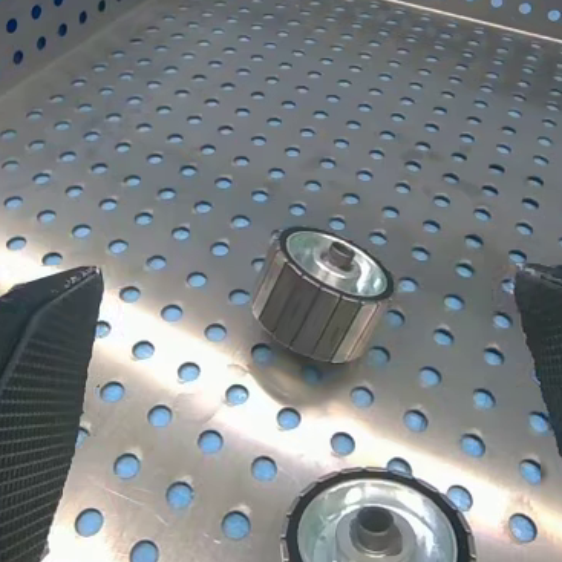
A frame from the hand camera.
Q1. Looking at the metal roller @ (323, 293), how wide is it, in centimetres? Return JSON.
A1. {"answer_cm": 3.4}

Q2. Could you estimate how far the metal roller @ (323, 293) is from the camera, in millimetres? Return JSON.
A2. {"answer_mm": 164}

